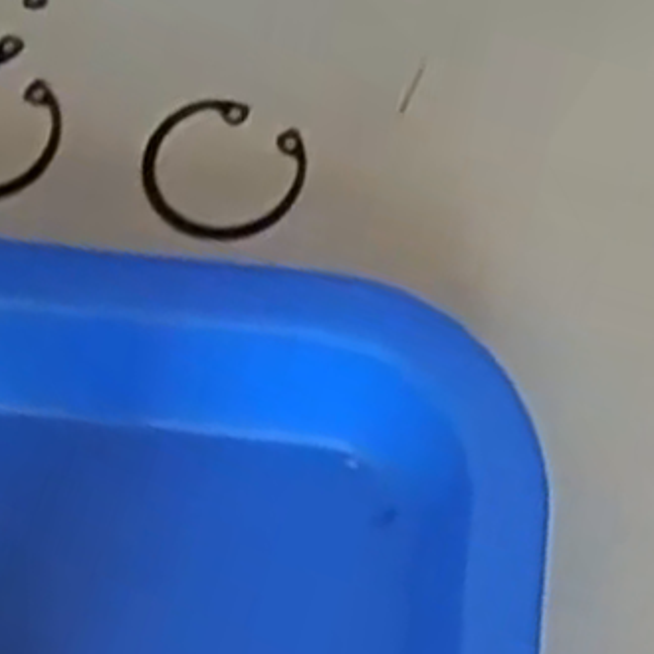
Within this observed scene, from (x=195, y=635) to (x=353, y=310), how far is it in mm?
77

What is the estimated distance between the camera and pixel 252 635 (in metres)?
0.318

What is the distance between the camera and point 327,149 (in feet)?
1.155

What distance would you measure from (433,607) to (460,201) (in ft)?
0.304

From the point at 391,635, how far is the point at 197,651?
4.1 cm

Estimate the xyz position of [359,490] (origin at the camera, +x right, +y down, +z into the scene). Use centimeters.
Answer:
(0.7, 3.4, 31.8)

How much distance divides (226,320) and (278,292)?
11mm

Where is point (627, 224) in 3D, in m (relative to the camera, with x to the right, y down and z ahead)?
(0.065, -0.022, 0.340)

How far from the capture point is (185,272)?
0.305 m

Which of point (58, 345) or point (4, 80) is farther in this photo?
point (4, 80)

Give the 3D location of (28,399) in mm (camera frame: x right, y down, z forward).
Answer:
(-62, 15, 321)

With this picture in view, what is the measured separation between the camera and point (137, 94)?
36.0 cm

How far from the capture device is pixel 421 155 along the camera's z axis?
0.352 m

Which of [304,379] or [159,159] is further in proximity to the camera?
[159,159]

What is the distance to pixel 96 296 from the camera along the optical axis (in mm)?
303

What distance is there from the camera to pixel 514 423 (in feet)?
0.965

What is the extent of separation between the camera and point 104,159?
0.352 metres

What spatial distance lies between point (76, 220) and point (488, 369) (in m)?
0.104

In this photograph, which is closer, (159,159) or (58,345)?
(58,345)

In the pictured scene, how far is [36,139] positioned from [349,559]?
0.398 feet

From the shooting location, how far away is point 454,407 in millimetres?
297
